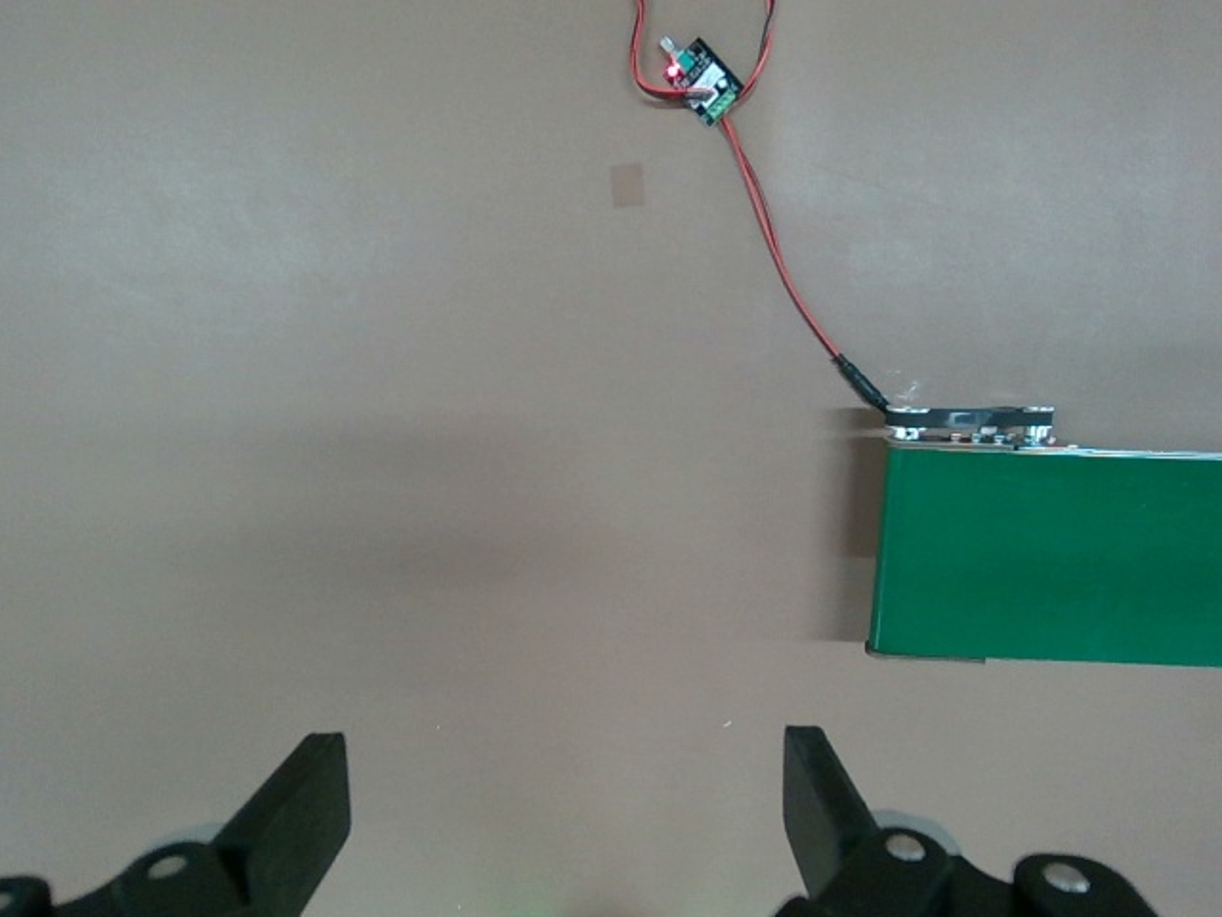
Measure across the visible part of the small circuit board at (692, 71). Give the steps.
Physical size ≈ 6.4 cm
Edges: (663, 42), (728, 107)
Size in pixels = √((728 − 663)² + (107 − 42)²) = 92 px
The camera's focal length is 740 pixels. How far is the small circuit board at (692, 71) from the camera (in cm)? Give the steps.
Distance = focal length × physical size ÷ size in pixels = 740 × 6.4 ÷ 92 = 51.5 cm
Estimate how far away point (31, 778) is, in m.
0.681
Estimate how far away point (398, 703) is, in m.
0.639
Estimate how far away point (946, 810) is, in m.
0.623
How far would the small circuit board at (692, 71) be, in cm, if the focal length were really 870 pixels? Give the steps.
Distance = focal length × physical size ÷ size in pixels = 870 × 6.4 ÷ 92 = 60.5 cm
